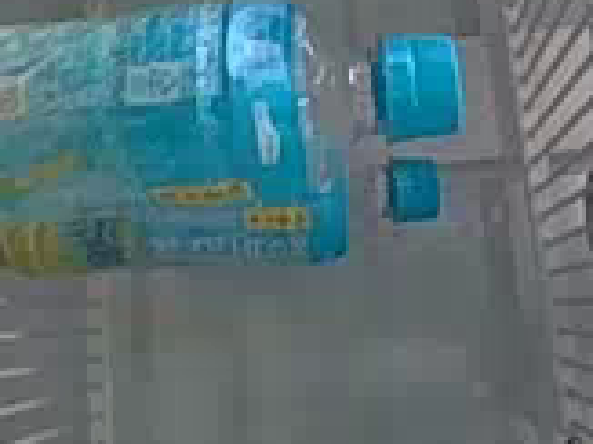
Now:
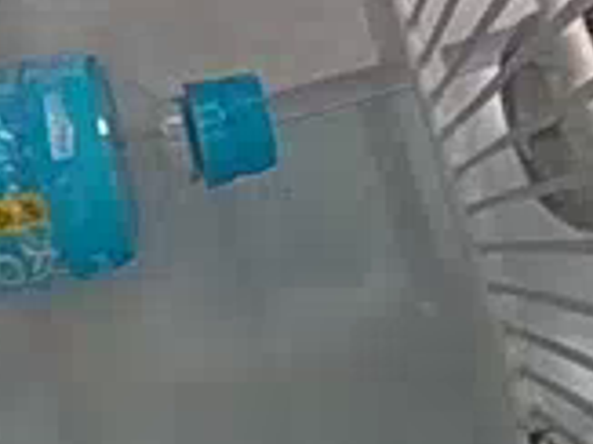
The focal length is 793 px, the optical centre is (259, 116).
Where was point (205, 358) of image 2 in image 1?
[341, 343]
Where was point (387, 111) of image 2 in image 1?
[501, 190]
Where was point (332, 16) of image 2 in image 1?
[472, 117]
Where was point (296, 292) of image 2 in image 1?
[413, 309]
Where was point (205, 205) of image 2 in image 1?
[358, 235]
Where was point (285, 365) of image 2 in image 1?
[397, 359]
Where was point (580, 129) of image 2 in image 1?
out of view
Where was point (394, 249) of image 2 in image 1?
[489, 292]
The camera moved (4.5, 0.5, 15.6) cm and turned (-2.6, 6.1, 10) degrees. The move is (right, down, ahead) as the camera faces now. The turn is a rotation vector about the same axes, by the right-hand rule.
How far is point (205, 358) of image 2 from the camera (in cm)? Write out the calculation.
Same point in image 1: (341, 343)
Lens distortion: small
Corrected for the turn = (341, 343) rotated by (2.6, -6.1, -10) degrees = (291, 293)
Parallax in x = 291 - 205 = 86 px
Pixels from centre = 291 - 259 = 32 px
Depth = (focal length * move right - pixels from centre * move ahead) / parallax = (793 * 4.5 - 32 * 15.6) / 86 = (3568.5 - 499.2) / 86 = 3069.3 / 86 = 35.7 cm
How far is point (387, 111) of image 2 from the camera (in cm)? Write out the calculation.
Same point in image 1: (501, 190)
Lens distortion: small
Corrected for the turn = (501, 190) rotated by (2.6, -6.1, -10) degrees = (417, 118)
Parallax in x = 417 - 387 = 30 px
Pixels from centre = 417 - 259 = 158 px
Depth = (focal length * move right - pixels from centre * move ahead) / parallax = (793 * 4.5 - 158 * 15.6) / 30 = (3568.5 - 2464.8) / 30 = 1103.7 / 30 = 36.8 cm
